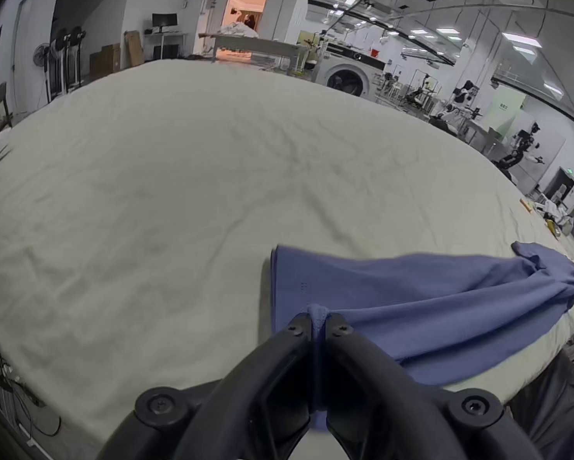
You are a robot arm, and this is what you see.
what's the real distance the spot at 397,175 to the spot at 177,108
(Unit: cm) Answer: 43.4 cm
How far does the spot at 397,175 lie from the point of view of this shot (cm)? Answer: 34.8 cm
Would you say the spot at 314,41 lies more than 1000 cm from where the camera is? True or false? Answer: False
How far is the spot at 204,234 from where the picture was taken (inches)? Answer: 7.2 in
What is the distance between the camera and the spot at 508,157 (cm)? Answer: 252.9 cm
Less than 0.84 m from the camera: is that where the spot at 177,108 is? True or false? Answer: True
